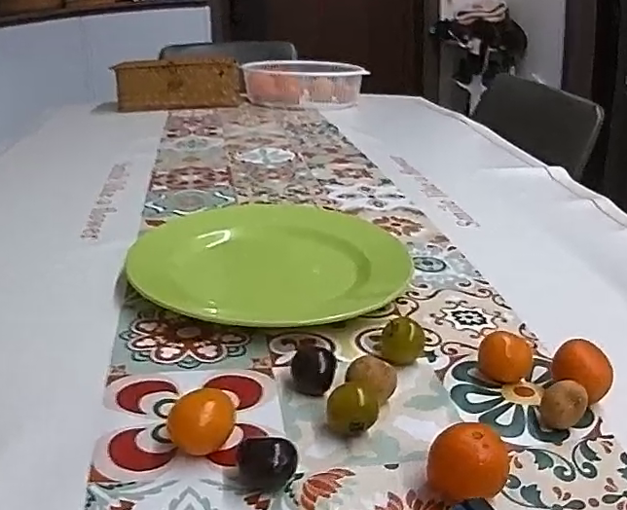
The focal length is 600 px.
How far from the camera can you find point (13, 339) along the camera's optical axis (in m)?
0.367

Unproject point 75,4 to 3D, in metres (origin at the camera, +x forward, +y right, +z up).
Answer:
(1.957, -0.827, 0.956)

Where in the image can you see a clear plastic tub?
(303, 79)

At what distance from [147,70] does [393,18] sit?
173.3 centimetres

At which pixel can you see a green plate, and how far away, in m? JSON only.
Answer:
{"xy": [269, 264], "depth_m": 0.478}

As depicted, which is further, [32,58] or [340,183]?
[32,58]

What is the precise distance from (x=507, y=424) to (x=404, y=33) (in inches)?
100.38

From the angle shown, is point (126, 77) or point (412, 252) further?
point (126, 77)

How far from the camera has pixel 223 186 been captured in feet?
2.244

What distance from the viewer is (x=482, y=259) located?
0.525m

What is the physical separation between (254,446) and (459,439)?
0.093 m

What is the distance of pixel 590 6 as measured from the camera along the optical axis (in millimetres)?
1855

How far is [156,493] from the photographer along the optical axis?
25.3 centimetres

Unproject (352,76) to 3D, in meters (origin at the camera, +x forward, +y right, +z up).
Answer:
(1.174, 0.088, 0.359)

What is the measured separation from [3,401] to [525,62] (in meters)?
2.394

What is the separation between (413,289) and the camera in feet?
1.508

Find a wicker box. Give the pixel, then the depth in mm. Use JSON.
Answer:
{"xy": [176, 84], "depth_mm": 1156}

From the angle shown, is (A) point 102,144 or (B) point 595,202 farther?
(A) point 102,144

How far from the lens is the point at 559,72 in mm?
2034

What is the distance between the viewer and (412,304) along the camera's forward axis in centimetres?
43.8
